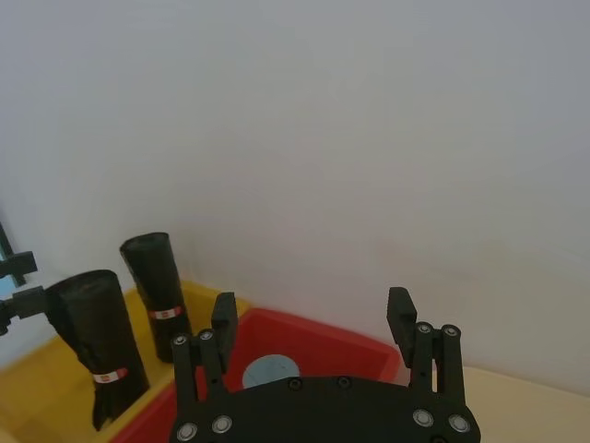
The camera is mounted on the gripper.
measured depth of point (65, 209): 607 mm.
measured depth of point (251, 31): 316 mm.
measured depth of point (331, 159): 329 mm.
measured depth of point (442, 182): 284 mm.
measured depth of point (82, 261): 648 mm.
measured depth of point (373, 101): 285 mm.
